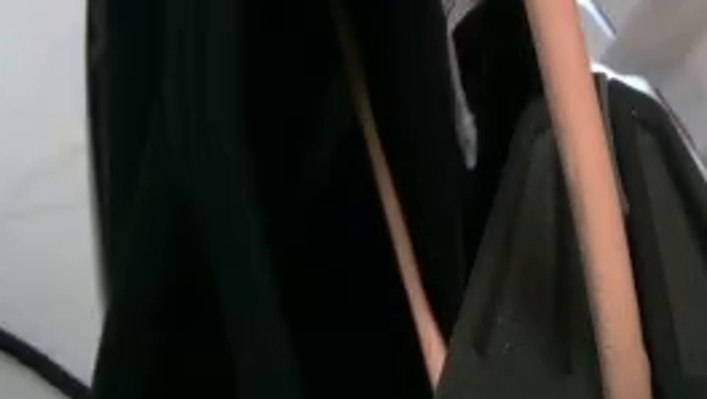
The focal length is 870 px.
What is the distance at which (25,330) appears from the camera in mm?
1103

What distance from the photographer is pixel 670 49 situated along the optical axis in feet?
5.268

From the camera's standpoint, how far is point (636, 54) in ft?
5.383

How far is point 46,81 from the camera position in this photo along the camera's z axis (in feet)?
4.236

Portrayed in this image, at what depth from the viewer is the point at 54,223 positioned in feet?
3.873

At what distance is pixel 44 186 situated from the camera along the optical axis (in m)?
1.207
